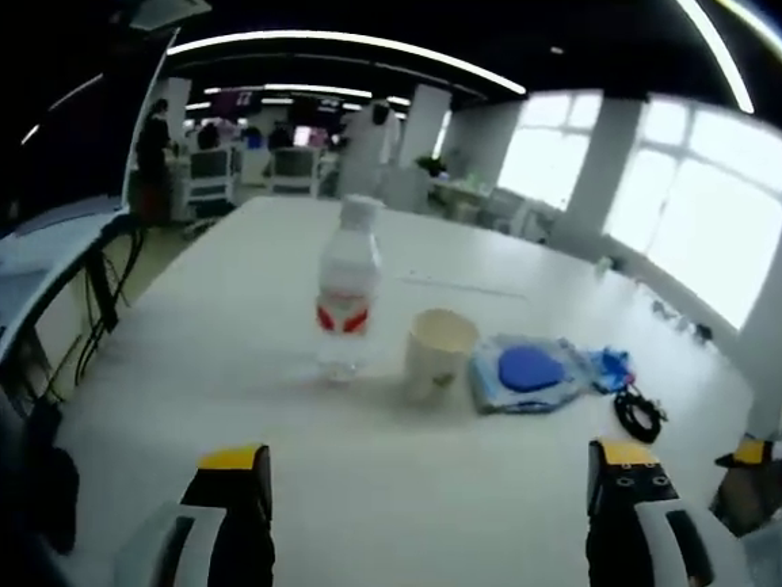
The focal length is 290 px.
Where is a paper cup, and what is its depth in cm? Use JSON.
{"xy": [442, 336], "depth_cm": 25.7}
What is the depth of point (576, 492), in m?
0.227
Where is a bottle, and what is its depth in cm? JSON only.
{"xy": [348, 274], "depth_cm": 22.0}
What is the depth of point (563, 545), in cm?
17.5
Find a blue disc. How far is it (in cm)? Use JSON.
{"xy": [526, 369], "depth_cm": 36.1}
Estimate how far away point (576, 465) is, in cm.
25.8
